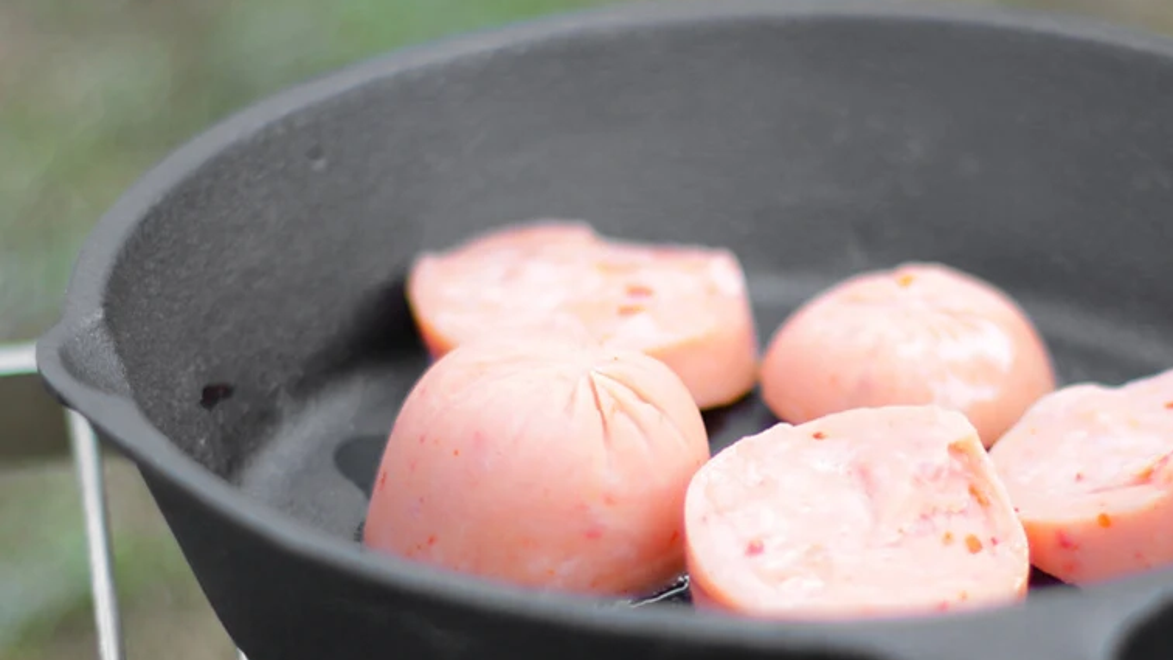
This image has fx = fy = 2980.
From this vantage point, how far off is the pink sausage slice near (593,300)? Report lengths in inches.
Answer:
18 in.
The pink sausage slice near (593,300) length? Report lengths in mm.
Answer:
54 mm.
